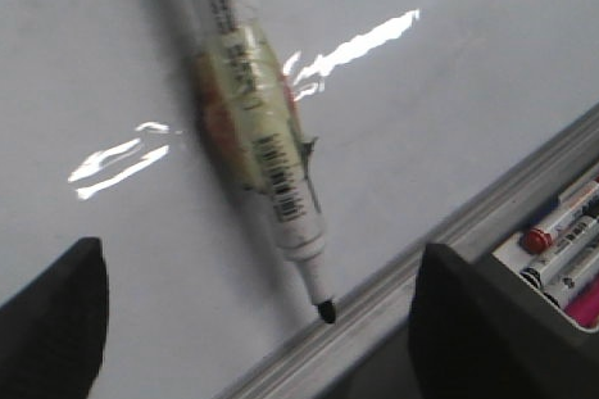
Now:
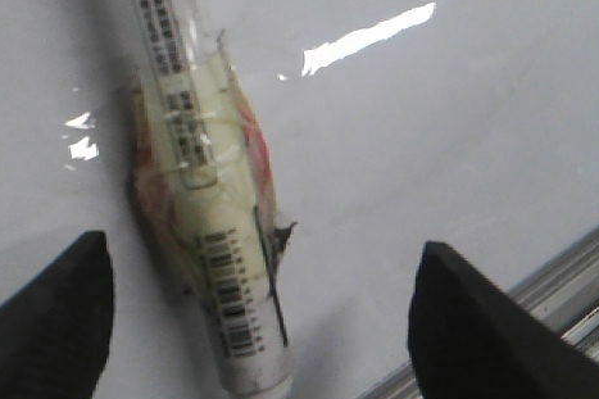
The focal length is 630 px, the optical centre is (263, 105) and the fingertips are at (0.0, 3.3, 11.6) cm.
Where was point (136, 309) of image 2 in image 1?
[209, 210]
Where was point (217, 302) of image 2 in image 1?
[270, 184]
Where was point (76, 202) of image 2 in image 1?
[163, 136]
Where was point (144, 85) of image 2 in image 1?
[208, 45]
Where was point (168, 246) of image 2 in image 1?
[231, 156]
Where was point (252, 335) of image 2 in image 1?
[296, 204]
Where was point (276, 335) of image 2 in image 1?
[312, 205]
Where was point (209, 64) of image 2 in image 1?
[252, 26]
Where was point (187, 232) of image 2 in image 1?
[245, 140]
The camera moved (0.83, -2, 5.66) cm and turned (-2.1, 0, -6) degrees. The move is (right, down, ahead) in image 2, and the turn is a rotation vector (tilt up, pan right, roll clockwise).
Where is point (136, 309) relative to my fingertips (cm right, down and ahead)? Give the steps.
In image 1: (209, 210)
Lens distortion: small
With the camera's turn undone = (209, 210) rotated by (2.1, 0, 6) degrees = (200, 180)
Parallax in y = 180 − 309 = -129 px
Pixels from centre = 180 − 105 = 75 px
Depth = (focal length × move down − pixels from centre × move ahead) / parallax = (630 × (-2) − 75 × 5.66) / (-129) = (-1260 − 424.5) / (-129) = -1684.5 / (-129) = 13.1 cm
Right of the camera = (x − centre x) × depth / focal length = (136 − 263) × 13.1 / 630 = -2.6 cm
Down from the camera = (y − centre y) × depth / focal length = (309 − 105) × 13.1 / 630 = 4.2 cm
Offset = (right, down, depth) − fingertips = (-2.6, 4.2, 13.1) − (0.0, 3.3, 11.6) = (-2.6, 0.9, 1.5) cm
Between the fingers? maybe
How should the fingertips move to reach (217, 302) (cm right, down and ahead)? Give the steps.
In image 1: (270, 184)
Lens distortion: small
With the camera's turn undone = (270, 184) rotated by (2.1, 0, 6) degrees = (263, 161)
Parallax in y = 161 − 302 = -141 px
Pixels from centre = 161 − 105 = 56 px
Depth = (focal length × move down − pixels from centre × move ahead) / parallax = (630 × (-2) − 56 × 5.66) / (-141) = (-1260 − 316.96) / (-141) = -1576.96 / (-141) = 11.2 cm
Right of the camera = (x − centre x) × depth / focal length = (217 − 263) × 11.2 / 630 = -0.8 cm
Down from the camera = (y − centre y) × depth / focal length = (302 − 105) × 11.2 / 630 = 3.5 cm
Offset = (right, down, depth) − fingertips = (-0.8, 3.5, 11.2) − (0.0, 3.3, 11.6) = (-0.8, 0.2, -0.4) cm
Between the fingers? yes
